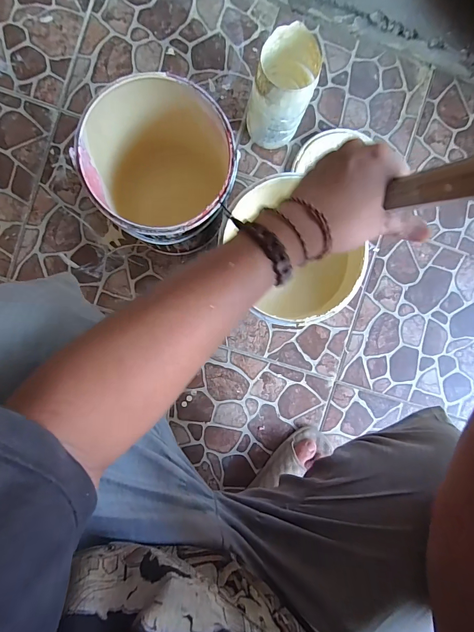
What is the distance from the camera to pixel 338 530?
27.3 centimetres

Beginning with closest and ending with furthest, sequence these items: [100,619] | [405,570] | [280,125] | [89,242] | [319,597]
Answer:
[100,619]
[405,570]
[319,597]
[280,125]
[89,242]

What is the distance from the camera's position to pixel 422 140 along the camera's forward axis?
1.888 ft

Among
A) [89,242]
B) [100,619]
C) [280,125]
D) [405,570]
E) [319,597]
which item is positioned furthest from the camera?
[89,242]

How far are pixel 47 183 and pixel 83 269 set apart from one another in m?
0.152

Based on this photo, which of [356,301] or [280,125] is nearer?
[280,125]

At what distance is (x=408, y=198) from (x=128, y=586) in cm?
31.0

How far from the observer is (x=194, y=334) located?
193 millimetres

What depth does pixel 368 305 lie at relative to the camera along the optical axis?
22.72 inches

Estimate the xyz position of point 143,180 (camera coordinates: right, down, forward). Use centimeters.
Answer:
(-15.6, -22.7, 52.8)

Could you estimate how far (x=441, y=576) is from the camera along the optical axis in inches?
8.02

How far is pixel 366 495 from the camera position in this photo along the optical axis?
0.269m

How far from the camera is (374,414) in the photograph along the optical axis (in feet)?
1.931

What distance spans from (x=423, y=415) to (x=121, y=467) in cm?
29.2

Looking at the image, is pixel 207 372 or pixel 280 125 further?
pixel 207 372

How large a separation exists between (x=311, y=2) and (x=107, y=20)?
34.3 centimetres

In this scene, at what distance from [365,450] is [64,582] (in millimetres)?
251

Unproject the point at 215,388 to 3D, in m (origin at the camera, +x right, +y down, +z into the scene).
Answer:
(-0.037, 0.129, 0.562)

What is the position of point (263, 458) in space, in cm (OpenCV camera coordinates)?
(4.8, 25.8, 57.2)

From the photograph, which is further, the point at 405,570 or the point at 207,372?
the point at 207,372

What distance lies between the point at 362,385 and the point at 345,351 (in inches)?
2.81

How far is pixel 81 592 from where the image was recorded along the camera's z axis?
0.177 metres

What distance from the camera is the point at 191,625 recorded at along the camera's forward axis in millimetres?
168
